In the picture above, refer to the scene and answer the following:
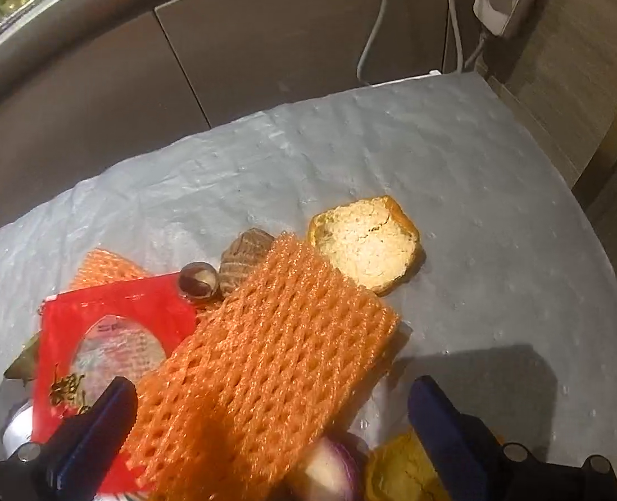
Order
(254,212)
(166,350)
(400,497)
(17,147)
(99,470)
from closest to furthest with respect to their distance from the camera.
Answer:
(99,470) → (400,497) → (166,350) → (254,212) → (17,147)

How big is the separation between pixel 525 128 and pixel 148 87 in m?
0.34

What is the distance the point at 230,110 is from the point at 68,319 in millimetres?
274

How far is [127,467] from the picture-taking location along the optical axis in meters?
0.11

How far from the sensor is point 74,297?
17.2cm

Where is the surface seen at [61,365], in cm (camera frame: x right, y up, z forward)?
(-12.8, -5.8, 13.9)

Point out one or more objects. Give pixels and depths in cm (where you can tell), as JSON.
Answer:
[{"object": "orange foam net", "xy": [267, 382]}, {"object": "yellow peel", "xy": [402, 483], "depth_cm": 11.9}, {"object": "onion", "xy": [329, 477], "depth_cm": 11.8}, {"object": "red packet", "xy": [116, 331], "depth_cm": 16.6}]

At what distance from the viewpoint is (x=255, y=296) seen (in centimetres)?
15.2

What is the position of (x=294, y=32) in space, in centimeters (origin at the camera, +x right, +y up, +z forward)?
(-0.8, 21.4, 29.2)

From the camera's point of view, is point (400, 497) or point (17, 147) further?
point (17, 147)

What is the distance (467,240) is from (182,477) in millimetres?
195

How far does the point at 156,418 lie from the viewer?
12.4 centimetres

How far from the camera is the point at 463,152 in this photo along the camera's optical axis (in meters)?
0.23

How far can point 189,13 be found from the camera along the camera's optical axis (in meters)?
0.24

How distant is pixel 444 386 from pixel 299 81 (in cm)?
32.2

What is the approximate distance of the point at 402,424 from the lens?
150 mm

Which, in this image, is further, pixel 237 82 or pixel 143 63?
pixel 237 82

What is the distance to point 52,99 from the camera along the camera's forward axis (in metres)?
0.25
